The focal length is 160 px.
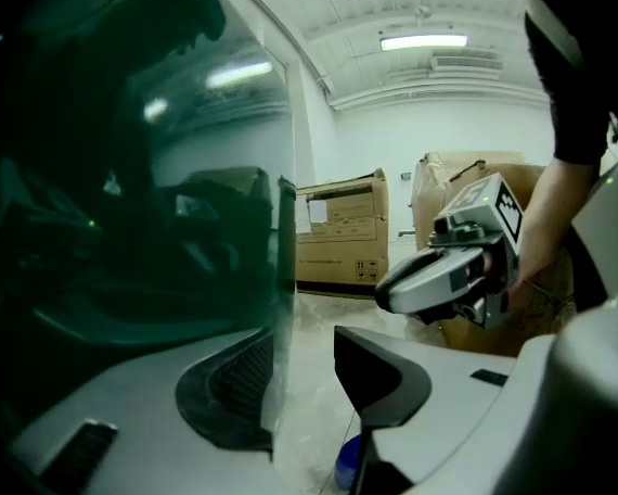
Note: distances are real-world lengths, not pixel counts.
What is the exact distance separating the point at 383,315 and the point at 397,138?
323.2 cm

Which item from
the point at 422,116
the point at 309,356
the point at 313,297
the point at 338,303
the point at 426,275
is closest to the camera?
the point at 426,275

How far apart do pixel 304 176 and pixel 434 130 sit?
270.9 centimetres

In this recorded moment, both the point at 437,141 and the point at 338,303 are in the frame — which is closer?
the point at 338,303

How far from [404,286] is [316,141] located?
2124 millimetres

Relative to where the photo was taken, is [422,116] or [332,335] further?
[422,116]

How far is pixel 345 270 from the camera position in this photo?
0.748 metres

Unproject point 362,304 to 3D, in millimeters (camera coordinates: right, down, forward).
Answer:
(237, 251, 687)

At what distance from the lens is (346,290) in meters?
0.760

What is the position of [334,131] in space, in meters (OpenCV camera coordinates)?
(0.473, -2.074, 2.574)

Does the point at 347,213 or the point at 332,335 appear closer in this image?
the point at 332,335

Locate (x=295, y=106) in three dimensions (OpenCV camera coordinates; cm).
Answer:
(-15.0, -171.9, 163.3)

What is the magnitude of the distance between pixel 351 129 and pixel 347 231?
10.095 ft

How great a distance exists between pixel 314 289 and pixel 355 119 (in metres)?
3.380

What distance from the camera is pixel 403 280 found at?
0.141 m

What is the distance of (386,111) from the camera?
2.431 meters

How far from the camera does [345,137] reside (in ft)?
9.197

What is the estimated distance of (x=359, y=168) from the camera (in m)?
2.831

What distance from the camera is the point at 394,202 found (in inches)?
107.23

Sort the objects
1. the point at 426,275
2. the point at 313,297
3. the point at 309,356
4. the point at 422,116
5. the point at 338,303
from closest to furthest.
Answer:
1. the point at 426,275
2. the point at 309,356
3. the point at 338,303
4. the point at 313,297
5. the point at 422,116

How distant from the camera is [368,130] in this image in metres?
2.637

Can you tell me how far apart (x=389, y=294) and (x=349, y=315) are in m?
0.545

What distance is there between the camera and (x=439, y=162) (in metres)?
0.539
